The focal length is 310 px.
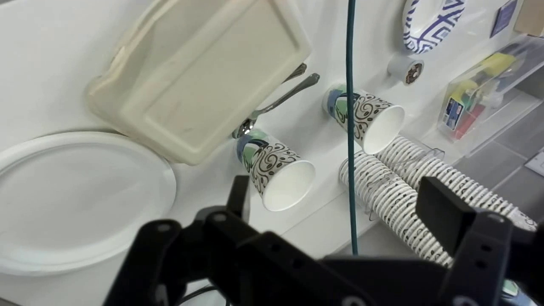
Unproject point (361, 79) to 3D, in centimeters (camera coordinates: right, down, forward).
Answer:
(15.5, -13.2, 55.2)

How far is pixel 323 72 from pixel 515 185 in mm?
590

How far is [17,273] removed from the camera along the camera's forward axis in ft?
1.239

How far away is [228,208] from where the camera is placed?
0.124 meters

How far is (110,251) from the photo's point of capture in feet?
1.465

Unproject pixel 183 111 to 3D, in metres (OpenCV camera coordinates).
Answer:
(-0.089, -0.042, 0.306)

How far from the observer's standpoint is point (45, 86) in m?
0.295

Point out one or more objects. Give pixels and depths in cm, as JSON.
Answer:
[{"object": "cream-white clamshell food pack", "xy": [220, 85], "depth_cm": 31.1}, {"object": "white counter", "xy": [46, 72], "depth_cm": 29.0}, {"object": "white oval plate", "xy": [85, 199], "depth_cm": 38.7}]

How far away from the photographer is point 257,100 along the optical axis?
1.139 feet

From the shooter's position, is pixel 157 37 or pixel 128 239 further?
pixel 128 239

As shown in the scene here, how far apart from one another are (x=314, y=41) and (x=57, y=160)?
0.353 metres

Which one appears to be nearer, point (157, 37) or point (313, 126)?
point (157, 37)

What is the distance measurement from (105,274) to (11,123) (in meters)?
0.288

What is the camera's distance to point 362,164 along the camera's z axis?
0.675 m

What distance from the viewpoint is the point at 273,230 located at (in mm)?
701

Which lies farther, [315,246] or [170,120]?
[315,246]

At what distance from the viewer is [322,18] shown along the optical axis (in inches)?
16.82

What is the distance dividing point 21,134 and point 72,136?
0.042 meters
